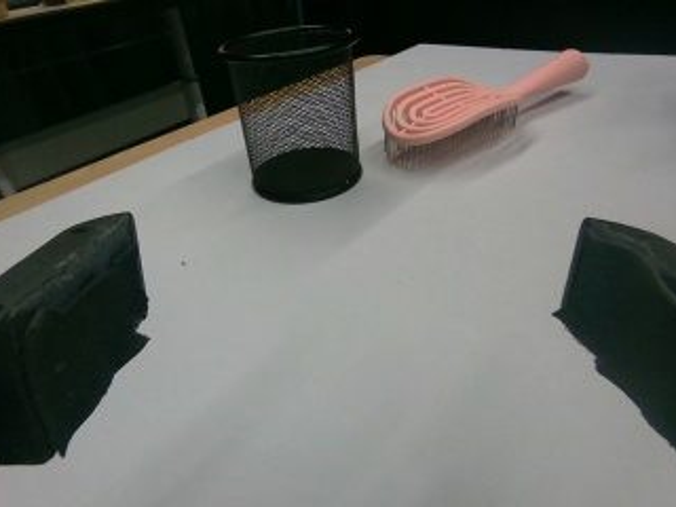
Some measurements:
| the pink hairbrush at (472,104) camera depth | 35.6 centimeters |
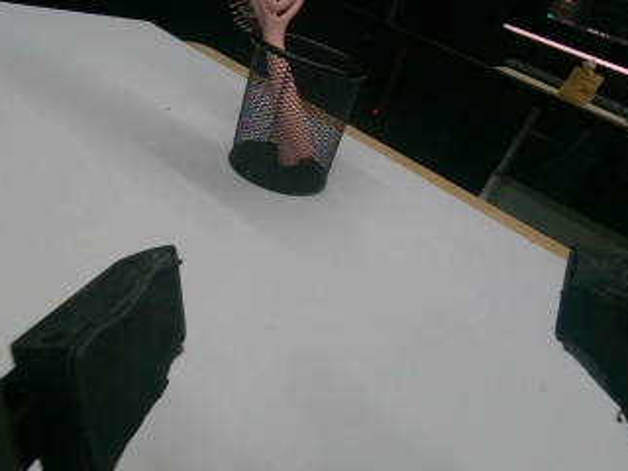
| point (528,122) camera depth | 149.1 centimeters |
